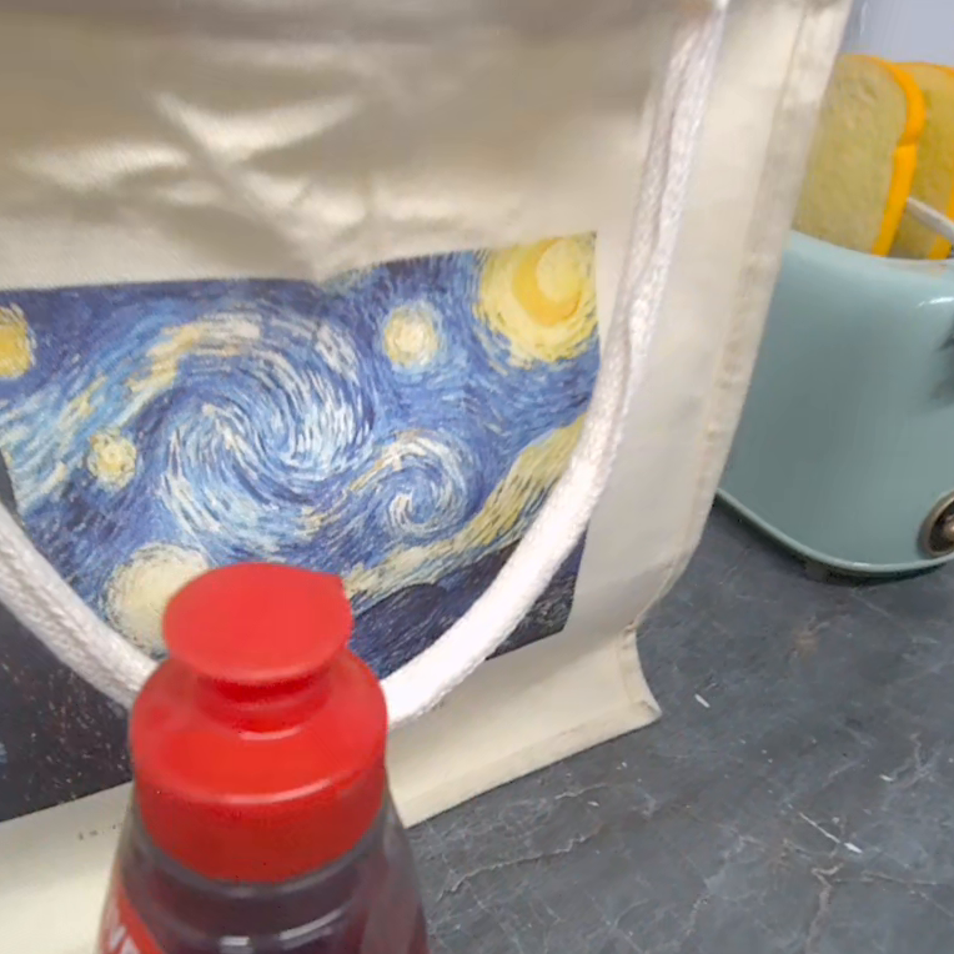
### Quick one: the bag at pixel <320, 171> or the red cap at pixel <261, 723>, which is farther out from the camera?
bag

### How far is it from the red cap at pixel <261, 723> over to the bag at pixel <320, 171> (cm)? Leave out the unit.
15.3

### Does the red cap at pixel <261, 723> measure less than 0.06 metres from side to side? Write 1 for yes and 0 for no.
1

